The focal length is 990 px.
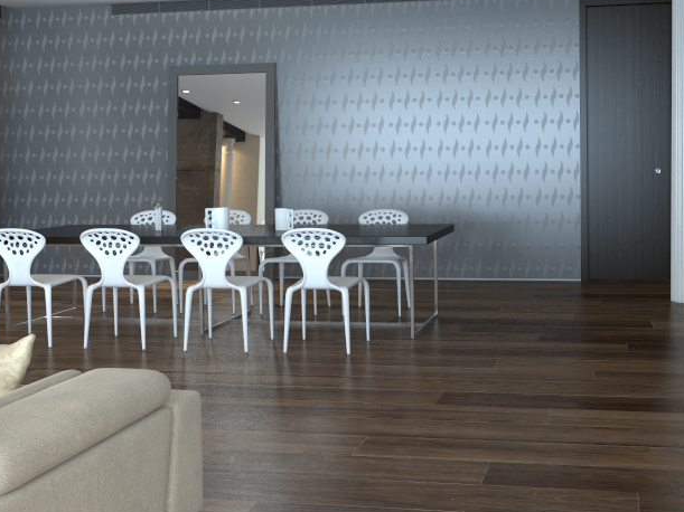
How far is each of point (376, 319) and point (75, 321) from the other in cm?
243

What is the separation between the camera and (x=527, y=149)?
32.4ft

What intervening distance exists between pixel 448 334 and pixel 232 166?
14.0 feet

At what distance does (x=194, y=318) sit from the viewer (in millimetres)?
8204

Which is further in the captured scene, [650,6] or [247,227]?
[650,6]

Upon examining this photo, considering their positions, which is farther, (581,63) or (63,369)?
(581,63)

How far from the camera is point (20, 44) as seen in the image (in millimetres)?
11251

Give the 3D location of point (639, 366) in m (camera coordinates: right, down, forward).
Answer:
(1.79, 0.67, 5.91)

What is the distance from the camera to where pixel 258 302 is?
29.4ft

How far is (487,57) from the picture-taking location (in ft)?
32.4

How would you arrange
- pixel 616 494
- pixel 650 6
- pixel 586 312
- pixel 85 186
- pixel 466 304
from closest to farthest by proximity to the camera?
1. pixel 616 494
2. pixel 586 312
3. pixel 466 304
4. pixel 650 6
5. pixel 85 186

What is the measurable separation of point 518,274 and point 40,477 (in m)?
8.11

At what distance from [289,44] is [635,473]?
24.2 ft

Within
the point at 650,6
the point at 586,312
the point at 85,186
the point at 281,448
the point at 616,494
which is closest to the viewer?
the point at 616,494

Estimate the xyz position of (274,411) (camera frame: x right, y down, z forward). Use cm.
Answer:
(-34, 79, 514)

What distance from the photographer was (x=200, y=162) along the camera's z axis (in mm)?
10708

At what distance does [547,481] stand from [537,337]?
308 cm

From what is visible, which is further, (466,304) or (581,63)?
(581,63)

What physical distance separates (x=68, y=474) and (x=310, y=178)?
8238 mm

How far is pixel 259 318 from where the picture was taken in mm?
8106

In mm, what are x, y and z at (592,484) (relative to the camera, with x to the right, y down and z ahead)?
(976, 891, 3858)

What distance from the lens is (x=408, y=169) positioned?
10.2 metres

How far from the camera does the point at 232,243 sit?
7199mm
